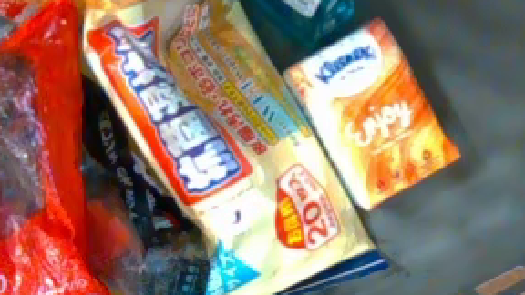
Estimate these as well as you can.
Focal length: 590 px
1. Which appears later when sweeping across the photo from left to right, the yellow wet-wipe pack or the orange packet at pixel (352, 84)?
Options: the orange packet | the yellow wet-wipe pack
the orange packet
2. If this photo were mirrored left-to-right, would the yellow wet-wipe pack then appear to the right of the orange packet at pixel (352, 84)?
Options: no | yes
yes
